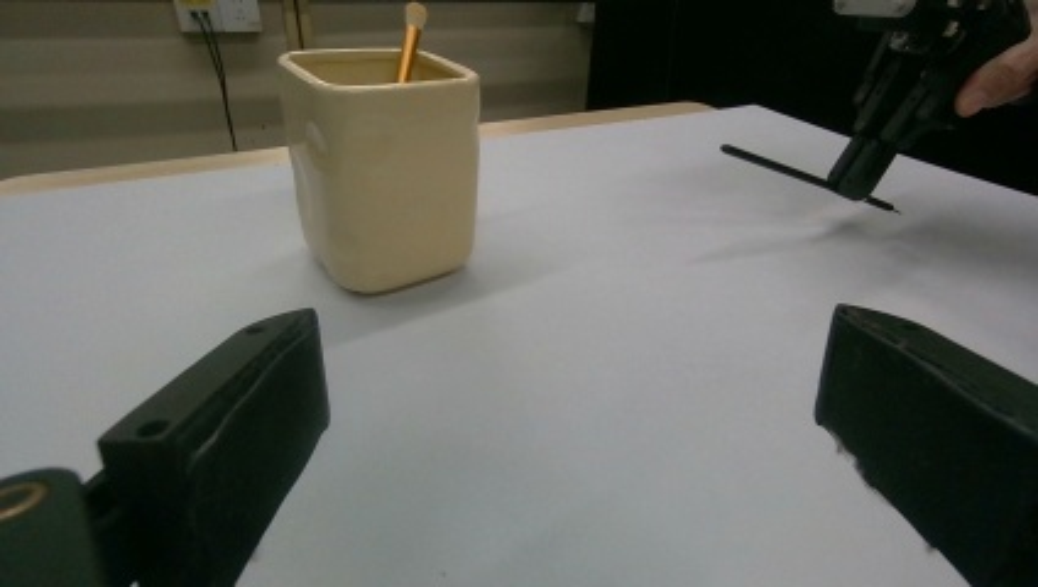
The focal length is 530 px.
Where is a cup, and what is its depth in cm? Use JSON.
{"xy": [383, 135], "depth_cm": 23.8}
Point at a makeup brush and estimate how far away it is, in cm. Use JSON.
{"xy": [410, 52], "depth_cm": 29.5}
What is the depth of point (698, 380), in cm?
25.4
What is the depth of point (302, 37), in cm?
133.7
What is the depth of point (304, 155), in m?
0.262
